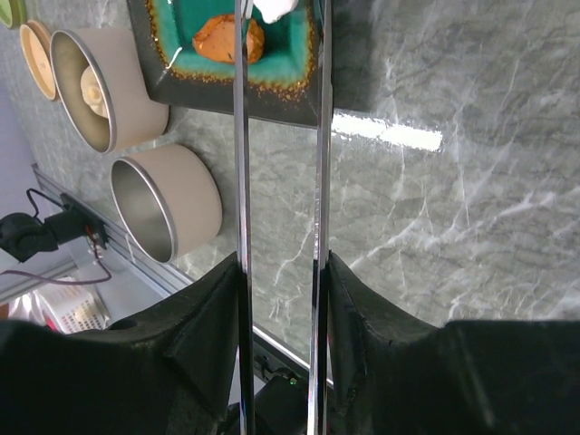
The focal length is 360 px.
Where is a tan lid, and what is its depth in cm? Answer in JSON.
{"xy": [34, 36], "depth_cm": 50.8}
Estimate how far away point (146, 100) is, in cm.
33.0
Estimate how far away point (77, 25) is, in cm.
43.1
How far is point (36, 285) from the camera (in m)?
0.952
